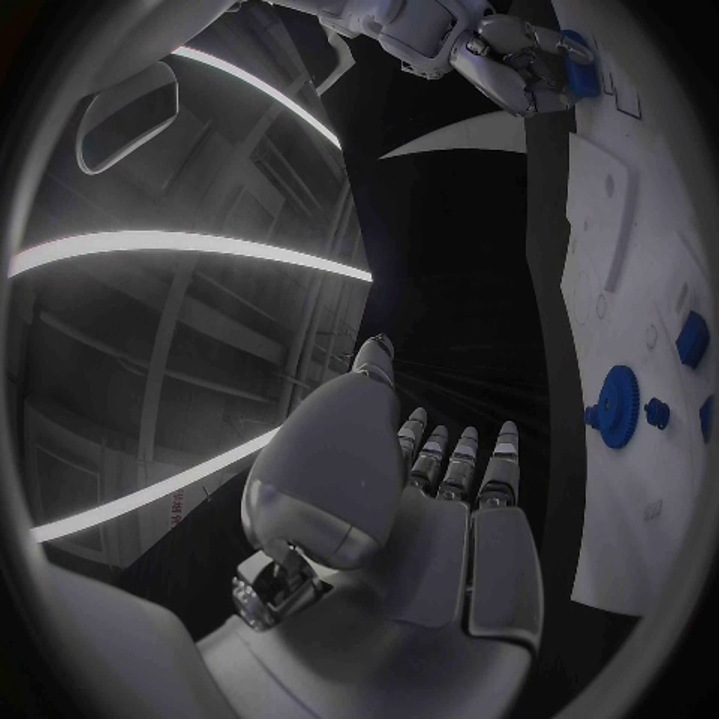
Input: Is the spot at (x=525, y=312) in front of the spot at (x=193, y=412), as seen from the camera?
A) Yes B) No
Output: A
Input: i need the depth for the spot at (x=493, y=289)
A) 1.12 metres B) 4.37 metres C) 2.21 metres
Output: A
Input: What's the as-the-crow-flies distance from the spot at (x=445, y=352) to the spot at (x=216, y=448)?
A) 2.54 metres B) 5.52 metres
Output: A
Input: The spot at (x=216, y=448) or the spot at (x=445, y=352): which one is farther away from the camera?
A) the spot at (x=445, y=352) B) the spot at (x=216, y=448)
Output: B
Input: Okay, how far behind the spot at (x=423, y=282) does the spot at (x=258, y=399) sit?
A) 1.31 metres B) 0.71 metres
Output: B
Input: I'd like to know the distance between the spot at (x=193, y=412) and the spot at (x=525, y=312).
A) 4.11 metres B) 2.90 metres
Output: B
